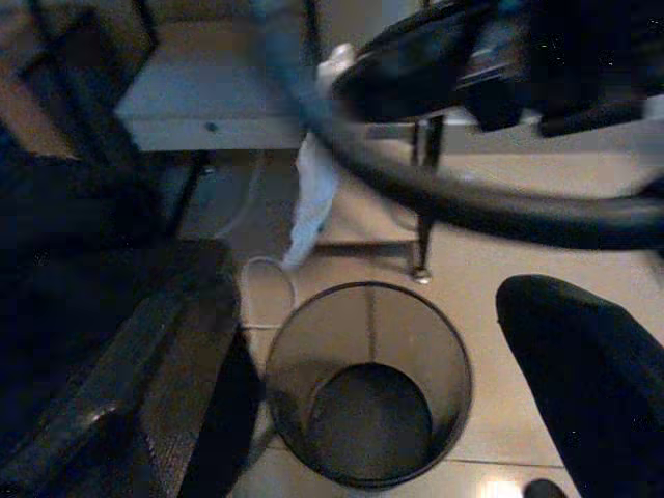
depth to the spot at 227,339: 3.8 in.
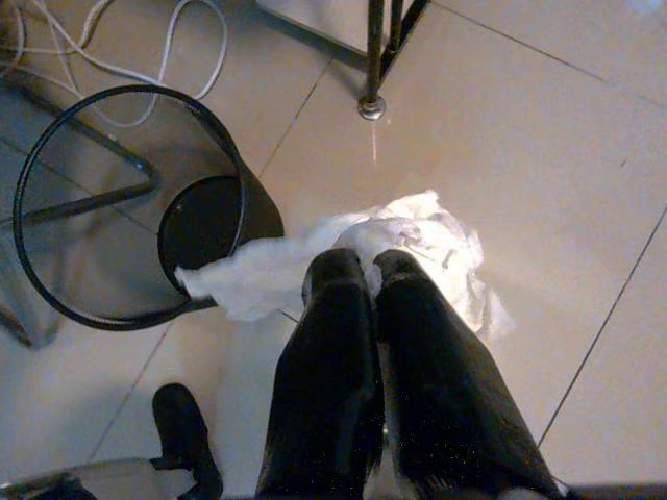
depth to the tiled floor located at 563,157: 26.2 in.
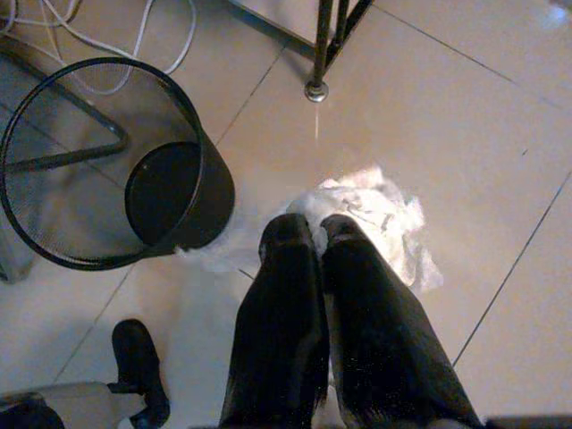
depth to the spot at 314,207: 4.0 in.
